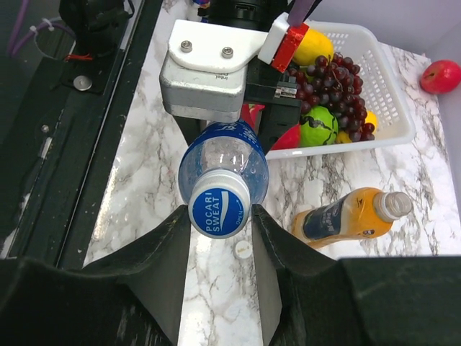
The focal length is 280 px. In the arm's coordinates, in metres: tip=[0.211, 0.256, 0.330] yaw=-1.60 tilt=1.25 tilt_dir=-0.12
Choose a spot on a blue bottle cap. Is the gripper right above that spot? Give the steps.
Blue bottle cap: pixel (219, 210)
Spot straight below the gripper: (220, 211)
Error right in the image ≈ -0.004 m
Error up in the image ≈ -0.002 m
Image right, in the arm's axes = (cos(yaw), sin(yaw)) = (cos(-1.60), sin(-1.60)) = (-0.029, -1.000)
Image up, in the arm's axes = (-sin(yaw), cos(yaw)) = (1.000, -0.029)
Move = error right × image right + error up × image up = -0.004 × (-0.029, -1.000) + (-0.002) × (1.000, -0.029) = (-0.002, 0.004) m
New position = tip + move = (0.211, 0.256) + (-0.002, 0.004) = (0.209, 0.260) m
Length of the move = √((-0.002)² + 0.004²) = 0.004 m
Lined up (within 0.02 m)? 0.004 < 0.02, so yes
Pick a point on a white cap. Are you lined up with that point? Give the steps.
White cap: pixel (244, 249)
Spot straight below the gripper: (220, 211)
Error right in the image ≈ 0.110 m
Error up in the image ≈ 0.015 m (measured parallel to the ground, though from here the point appears below the landing spot)
Image right, in the arm's axes = (cos(yaw), sin(yaw)) = (cos(-1.60), sin(-1.60)) = (-0.029, -1.000)
Image up, in the arm's axes = (-sin(yaw), cos(yaw)) = (1.000, -0.029)
Move = error right × image right + error up × image up = 0.110 × (-0.029, -1.000) + 0.015 × (1.000, -0.029) = (0.012, -0.110) m
New position = tip + move = (0.211, 0.256) + (0.012, -0.110) = (0.223, 0.146) m
Length of the move = √(0.012² + (-0.110)²) = 0.111 m
Lined up (within 0.02 m)? 0.111 ≥ 0.02, so no
